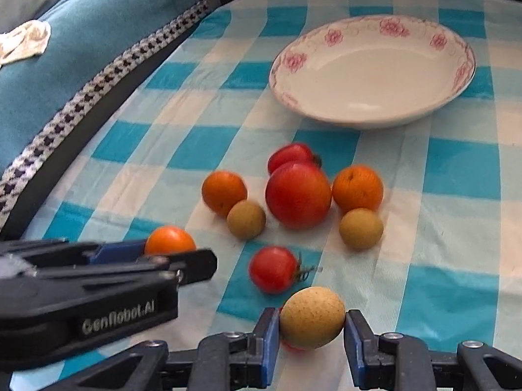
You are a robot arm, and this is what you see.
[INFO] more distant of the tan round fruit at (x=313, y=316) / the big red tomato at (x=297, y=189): The big red tomato.
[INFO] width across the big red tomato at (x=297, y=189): 4.3 centimetres.
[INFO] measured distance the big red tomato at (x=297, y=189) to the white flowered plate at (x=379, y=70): 17.3 centimetres.
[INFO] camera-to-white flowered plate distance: 31.8 centimetres.
